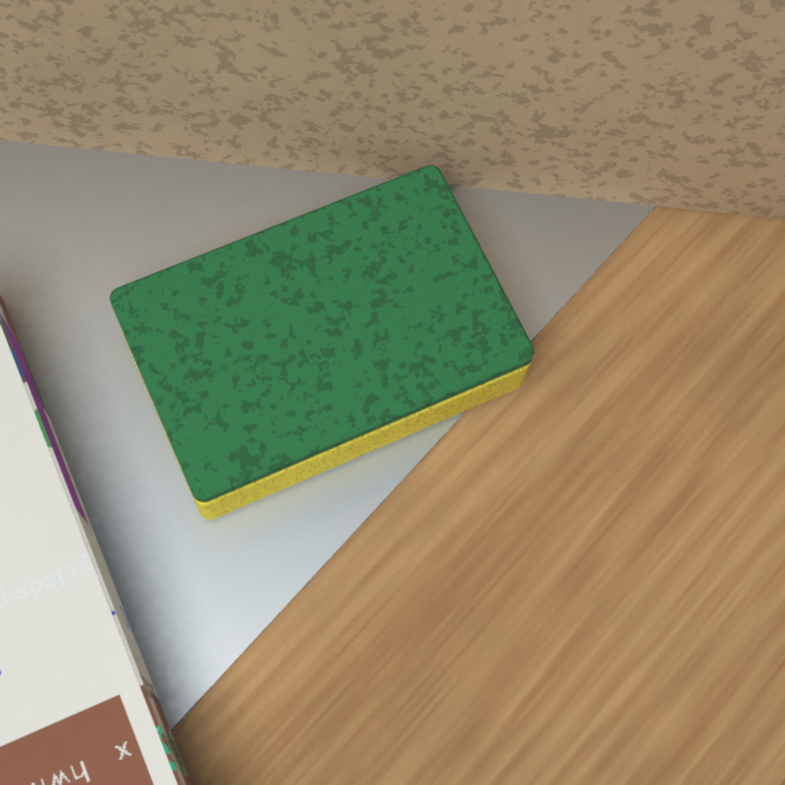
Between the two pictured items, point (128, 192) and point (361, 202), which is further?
point (128, 192)

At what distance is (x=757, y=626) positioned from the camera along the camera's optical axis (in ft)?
1.314

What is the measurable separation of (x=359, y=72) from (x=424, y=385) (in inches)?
3.58

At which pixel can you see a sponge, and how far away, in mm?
(321,339), 394 mm

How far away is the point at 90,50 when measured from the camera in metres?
0.387

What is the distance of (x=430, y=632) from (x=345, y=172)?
15.1 centimetres

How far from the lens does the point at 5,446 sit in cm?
37.3

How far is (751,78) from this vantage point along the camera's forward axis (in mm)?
370

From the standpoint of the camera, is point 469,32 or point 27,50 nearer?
point 469,32

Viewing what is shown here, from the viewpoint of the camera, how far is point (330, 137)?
42.1 centimetres

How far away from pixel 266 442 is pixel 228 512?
0.107ft

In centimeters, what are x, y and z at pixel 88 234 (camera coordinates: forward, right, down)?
(43.1, -9.7, -5.0)

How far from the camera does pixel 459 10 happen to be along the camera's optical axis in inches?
13.90

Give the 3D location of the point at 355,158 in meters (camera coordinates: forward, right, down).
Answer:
(0.432, -0.012, -0.074)

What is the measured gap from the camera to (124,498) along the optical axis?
1.324 ft

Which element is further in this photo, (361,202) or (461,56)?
(361,202)

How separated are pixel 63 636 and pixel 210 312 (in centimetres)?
10.1

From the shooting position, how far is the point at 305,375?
15.35 inches
